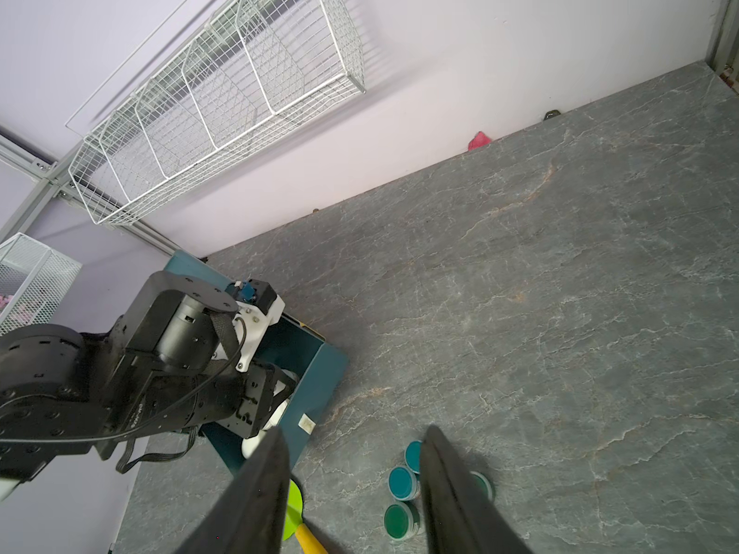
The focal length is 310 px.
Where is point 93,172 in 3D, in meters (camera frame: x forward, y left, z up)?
(0.674, 0.640, 0.226)

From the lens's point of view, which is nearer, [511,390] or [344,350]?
[511,390]

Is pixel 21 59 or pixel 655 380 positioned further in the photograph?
pixel 21 59

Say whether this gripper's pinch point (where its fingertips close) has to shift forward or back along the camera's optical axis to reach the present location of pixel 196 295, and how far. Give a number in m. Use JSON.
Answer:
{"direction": "forward", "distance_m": 0.133}

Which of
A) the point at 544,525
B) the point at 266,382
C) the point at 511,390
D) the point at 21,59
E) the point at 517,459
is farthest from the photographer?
the point at 21,59

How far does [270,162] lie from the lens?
2.159 ft

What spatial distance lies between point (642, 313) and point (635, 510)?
0.630 feet

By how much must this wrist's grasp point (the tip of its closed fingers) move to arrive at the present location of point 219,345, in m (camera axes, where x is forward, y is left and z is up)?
(0.160, 0.122, -0.005)

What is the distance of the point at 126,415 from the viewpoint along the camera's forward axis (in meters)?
0.205

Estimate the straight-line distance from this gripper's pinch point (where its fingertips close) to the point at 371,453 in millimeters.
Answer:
394

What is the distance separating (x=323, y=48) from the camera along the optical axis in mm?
485

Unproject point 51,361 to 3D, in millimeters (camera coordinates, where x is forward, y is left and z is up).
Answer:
(194, 211, -52)

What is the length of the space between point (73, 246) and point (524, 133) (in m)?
0.974

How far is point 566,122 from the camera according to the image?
0.545 m

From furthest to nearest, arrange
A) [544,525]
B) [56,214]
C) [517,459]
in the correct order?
[56,214] → [517,459] → [544,525]

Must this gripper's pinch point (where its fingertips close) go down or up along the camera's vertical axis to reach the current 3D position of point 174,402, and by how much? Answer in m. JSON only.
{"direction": "down", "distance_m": 0.040}

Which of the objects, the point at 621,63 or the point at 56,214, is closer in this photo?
the point at 621,63

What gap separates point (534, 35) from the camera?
0.472 metres

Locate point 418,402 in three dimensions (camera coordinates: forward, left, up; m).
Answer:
(0.448, -0.068, -0.164)

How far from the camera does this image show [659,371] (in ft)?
1.158

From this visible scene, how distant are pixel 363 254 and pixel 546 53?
1.379 feet

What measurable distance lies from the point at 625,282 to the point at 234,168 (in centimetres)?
70.9

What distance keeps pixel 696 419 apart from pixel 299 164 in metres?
0.677

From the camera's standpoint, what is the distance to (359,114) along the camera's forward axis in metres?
0.576

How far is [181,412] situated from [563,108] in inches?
27.41

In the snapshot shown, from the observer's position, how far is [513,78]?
524 mm

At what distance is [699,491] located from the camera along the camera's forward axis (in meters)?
0.306
